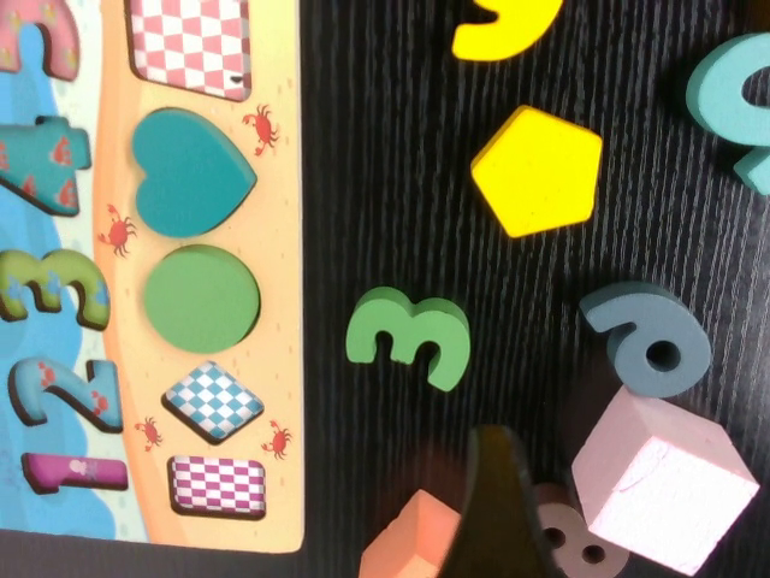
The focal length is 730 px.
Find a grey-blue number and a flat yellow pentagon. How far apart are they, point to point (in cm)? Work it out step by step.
Grey-blue number: pixel (650, 343), depth ≈ 21.1 cm
Flat yellow pentagon: pixel (538, 169), depth ≈ 19.8 cm
Gap across the image ≈ 5.9 cm
Depth gap = 21.1 − 19.8 = 1.3 cm
Straight-line distance = √(gap across the image² + depth gap²) = √(5.9² + 1.3²) = 6.0 cm
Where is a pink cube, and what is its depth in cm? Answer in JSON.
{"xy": [662, 476], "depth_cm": 20.1}
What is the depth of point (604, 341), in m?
0.222
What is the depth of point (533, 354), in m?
0.225
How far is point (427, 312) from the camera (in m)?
0.215
